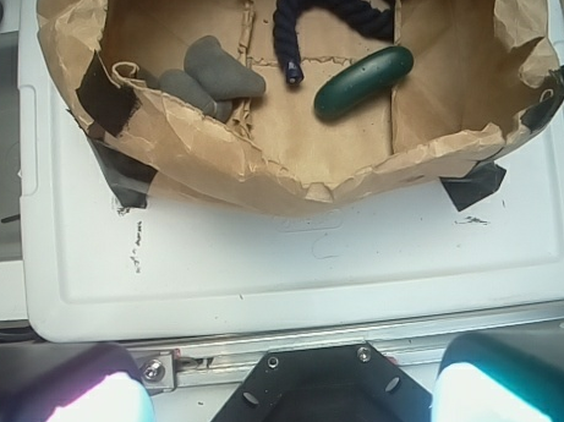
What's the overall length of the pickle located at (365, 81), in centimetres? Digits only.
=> 7.4
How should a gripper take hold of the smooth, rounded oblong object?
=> Grip it across its narrow middle.
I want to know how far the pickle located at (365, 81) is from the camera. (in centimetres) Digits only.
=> 26.4
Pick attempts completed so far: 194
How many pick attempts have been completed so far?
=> A total of 194 pick attempts have been completed so far.
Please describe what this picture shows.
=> An open brown paper bag, held by black tape on a white plastic surface, contains a dark green oblong object, a dark blue rope and a grey soft-looking item, with parts of a gripper visible at the bottom.
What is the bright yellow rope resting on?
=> The rope is not bright yellow but dark navy blue, and it rests inside the brown paper container.
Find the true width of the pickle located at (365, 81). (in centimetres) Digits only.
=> 2.7
